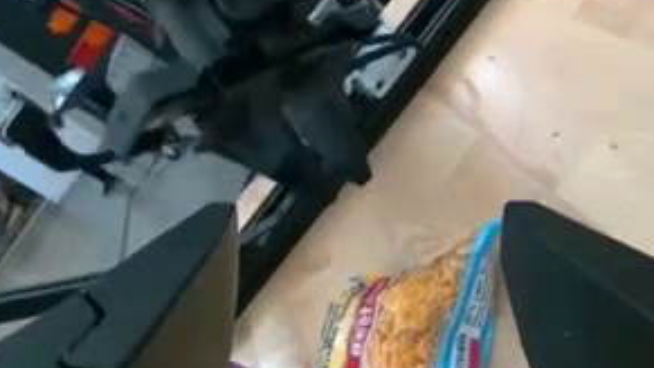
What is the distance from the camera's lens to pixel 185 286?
77 mm

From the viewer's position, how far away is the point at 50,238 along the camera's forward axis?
5.355 m

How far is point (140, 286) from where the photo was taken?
7.6cm

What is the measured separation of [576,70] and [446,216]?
119 mm

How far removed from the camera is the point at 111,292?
0.075 m

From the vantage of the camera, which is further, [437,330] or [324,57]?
[324,57]

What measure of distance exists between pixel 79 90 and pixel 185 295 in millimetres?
4527

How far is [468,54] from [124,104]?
0.983 ft

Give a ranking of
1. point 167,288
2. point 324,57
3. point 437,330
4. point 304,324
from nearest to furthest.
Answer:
point 167,288
point 437,330
point 324,57
point 304,324

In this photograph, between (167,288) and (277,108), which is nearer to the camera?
(167,288)

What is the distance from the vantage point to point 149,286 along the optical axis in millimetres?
76

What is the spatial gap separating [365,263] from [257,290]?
0.147m

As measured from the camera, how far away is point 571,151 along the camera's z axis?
401 mm

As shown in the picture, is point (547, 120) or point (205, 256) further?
point (547, 120)

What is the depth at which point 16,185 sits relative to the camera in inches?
202.47

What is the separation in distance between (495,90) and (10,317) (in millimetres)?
418

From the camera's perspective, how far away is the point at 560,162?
0.403 meters

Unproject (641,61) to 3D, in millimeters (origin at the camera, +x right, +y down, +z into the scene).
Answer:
(169, -66, 391)

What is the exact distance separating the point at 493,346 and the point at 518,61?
207 millimetres

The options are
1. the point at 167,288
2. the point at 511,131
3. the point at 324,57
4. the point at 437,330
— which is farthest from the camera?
the point at 511,131

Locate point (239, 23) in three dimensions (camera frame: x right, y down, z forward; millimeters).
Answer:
(-46, -84, 370)

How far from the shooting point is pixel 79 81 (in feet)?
14.046

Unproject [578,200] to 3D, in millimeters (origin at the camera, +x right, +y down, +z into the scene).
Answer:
(127, 8, 377)
